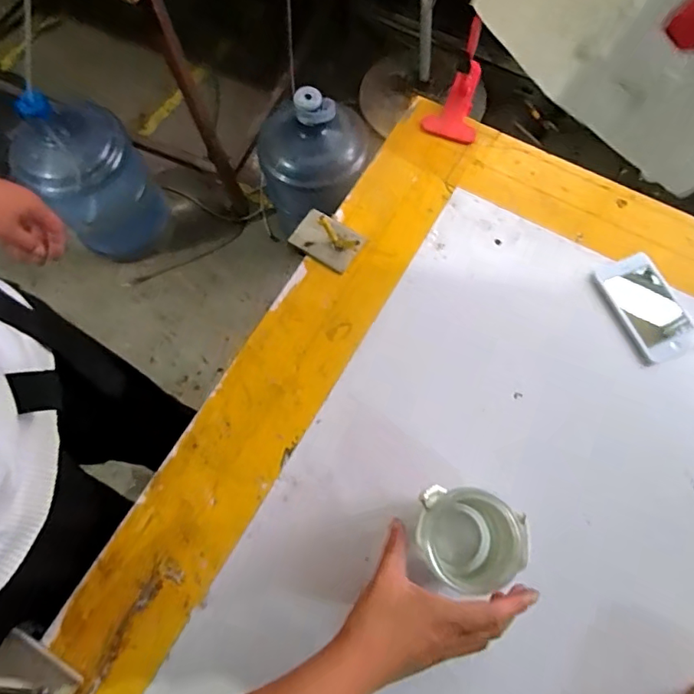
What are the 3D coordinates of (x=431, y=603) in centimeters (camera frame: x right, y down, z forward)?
(6.5, 19.4, 40.0)

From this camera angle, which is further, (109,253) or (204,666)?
(109,253)

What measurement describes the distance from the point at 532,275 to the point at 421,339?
0.156m

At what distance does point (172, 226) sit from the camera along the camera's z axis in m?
1.406

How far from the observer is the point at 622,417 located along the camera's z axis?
544 mm

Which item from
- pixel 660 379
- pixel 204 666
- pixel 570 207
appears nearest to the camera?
pixel 204 666

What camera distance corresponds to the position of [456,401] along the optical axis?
0.559 metres

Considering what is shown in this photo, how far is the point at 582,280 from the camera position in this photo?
1.934ft

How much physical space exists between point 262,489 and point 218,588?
0.314 ft

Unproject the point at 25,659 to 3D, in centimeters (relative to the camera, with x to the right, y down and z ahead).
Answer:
(-28.5, 27.6, 48.3)

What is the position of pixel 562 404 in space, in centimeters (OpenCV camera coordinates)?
(23.4, 6.1, 55.1)

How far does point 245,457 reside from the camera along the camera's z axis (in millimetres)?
536

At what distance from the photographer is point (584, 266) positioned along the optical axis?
0.594m

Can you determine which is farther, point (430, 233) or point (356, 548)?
point (430, 233)

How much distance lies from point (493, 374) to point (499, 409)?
3.9cm

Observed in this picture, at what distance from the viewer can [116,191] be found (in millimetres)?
1231

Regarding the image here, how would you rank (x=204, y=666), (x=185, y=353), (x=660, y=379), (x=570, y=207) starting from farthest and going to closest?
(x=185, y=353) > (x=570, y=207) > (x=660, y=379) > (x=204, y=666)

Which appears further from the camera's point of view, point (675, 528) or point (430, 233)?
point (430, 233)

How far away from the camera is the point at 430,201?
0.625m

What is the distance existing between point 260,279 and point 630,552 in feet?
3.533

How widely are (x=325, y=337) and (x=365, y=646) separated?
303 millimetres

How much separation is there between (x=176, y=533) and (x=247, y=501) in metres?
0.074

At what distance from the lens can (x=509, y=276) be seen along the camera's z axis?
597mm
